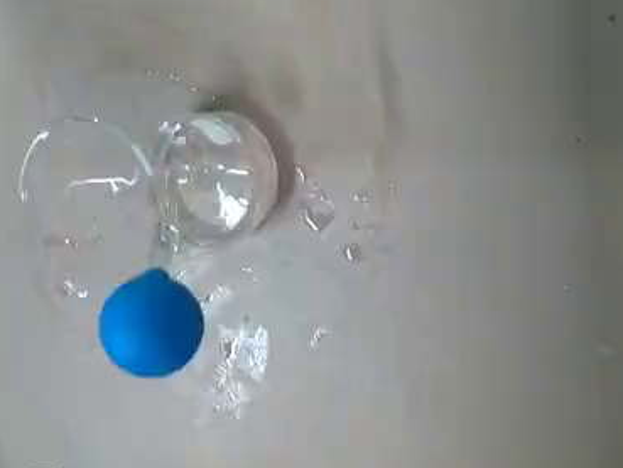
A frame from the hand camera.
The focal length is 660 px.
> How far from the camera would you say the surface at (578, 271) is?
about 13.4 inches
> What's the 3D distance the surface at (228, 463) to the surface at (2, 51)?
about 13.6 inches
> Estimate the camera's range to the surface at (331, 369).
about 16.2 inches
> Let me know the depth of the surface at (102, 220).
about 18.3 inches
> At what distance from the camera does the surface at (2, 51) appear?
about 18.6 inches
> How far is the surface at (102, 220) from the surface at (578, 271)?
about 12.4 inches
